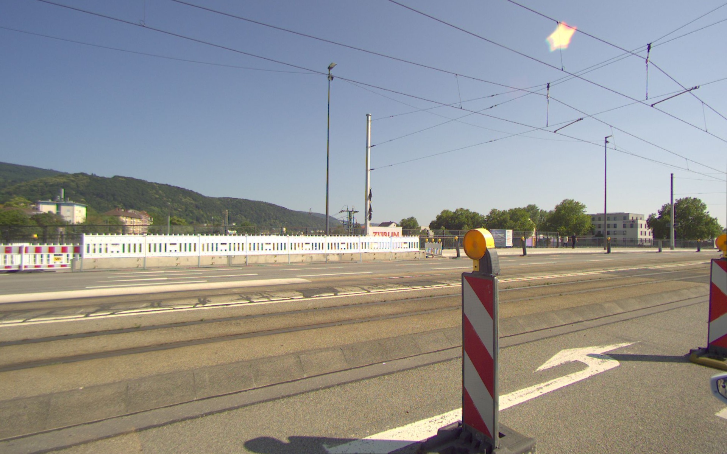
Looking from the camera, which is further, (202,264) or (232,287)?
(202,264)

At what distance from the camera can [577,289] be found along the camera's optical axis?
27.5 ft

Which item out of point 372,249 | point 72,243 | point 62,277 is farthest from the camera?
point 372,249

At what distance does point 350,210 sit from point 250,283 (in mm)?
43298

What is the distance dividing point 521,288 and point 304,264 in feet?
36.0

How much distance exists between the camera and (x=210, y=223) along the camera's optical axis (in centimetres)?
2542

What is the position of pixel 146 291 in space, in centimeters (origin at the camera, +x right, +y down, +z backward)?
(-452, 123, -768)

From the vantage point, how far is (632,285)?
891cm

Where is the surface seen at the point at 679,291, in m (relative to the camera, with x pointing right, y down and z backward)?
(7.41, 1.40, -8.82)

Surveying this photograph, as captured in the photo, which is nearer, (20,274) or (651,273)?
(651,273)

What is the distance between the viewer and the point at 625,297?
24.8ft

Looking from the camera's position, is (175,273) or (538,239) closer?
(175,273)

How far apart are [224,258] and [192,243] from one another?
1.58m

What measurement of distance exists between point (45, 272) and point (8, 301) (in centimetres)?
837

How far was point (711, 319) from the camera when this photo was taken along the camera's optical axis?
181 inches

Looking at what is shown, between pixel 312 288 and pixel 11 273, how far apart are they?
12470 mm

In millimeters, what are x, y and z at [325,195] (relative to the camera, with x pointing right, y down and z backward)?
(-2711, -2226, -24767)

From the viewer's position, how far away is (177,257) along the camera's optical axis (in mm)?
16810

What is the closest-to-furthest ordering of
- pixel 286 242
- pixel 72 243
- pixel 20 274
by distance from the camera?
pixel 20 274 < pixel 72 243 < pixel 286 242

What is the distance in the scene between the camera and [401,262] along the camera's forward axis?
59.4 feet

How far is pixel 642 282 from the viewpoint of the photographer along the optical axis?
31.5 ft

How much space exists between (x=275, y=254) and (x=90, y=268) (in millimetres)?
7638

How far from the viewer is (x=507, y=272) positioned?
1135 centimetres
